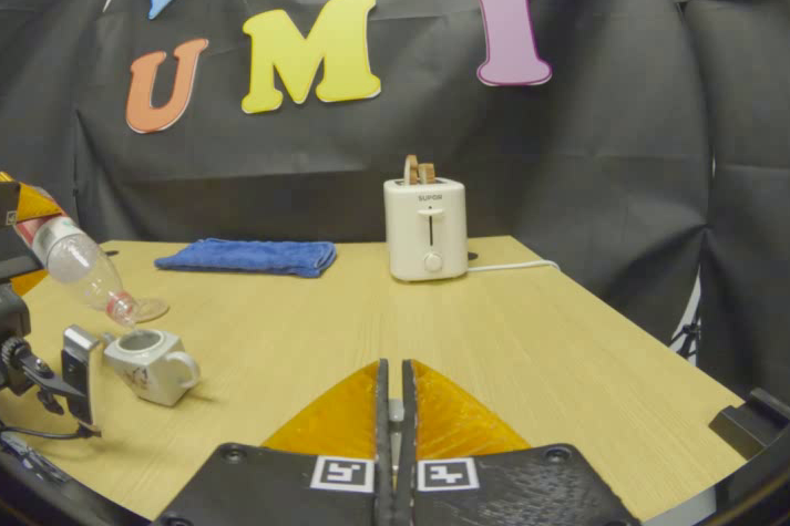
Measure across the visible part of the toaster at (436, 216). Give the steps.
Physical size ≈ 12.9 cm
Opposite edges: (385, 220), (466, 215)
Size in pixels = √((466 − 385)² + (220 − 215)²) = 81 px
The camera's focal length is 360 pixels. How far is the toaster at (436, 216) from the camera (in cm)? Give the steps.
Depth = focal length × physical size / size in pixels = 360 × 12.9 / 81 = 57.3 cm
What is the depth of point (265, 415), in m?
0.242
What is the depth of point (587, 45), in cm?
62.4
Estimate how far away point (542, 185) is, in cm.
75.2
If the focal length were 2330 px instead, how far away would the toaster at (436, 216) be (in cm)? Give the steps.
Depth = focal length × physical size / size in pixels = 2330 × 12.9 / 81 = 371.1 cm
